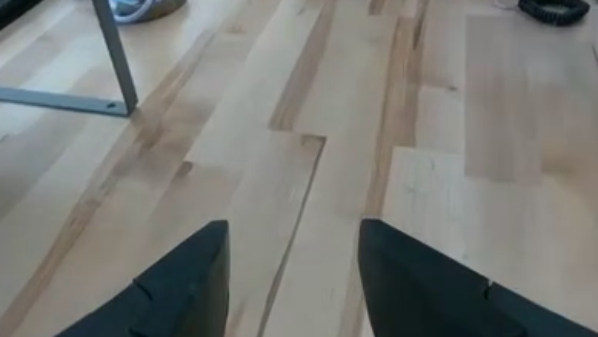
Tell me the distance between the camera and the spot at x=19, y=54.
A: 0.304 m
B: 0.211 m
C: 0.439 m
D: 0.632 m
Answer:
C
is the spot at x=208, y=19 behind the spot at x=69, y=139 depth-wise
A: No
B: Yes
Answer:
B
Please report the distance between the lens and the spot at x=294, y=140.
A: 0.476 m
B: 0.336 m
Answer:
B
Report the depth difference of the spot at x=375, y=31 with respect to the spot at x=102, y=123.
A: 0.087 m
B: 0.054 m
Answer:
A
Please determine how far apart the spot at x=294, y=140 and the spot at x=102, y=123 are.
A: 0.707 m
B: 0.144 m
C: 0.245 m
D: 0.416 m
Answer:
B
